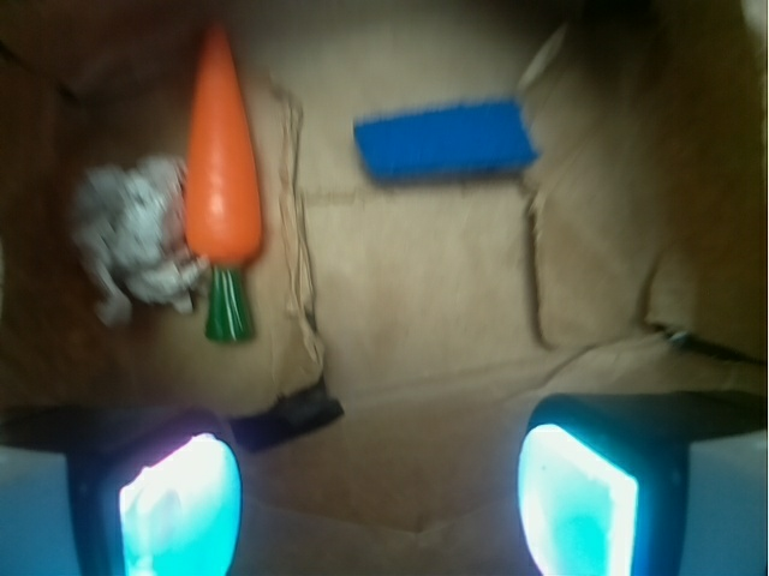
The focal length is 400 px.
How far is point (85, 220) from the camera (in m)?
0.14
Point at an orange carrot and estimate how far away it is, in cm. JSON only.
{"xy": [222, 168], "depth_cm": 15.0}
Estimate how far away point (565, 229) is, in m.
0.18
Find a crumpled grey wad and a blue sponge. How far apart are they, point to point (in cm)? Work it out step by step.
Crumpled grey wad: pixel (130, 235), depth ≈ 13.7 cm
Blue sponge: pixel (443, 141), depth ≈ 15.6 cm
Offset across the image ≈ 12.1 cm
Depth offset = 15.6 - 13.7 = 1.9 cm
Total distance = √(offset across the image² + depth offset²) = √(12.1² + 1.9²) = 12.2 cm
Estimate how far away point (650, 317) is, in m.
0.17
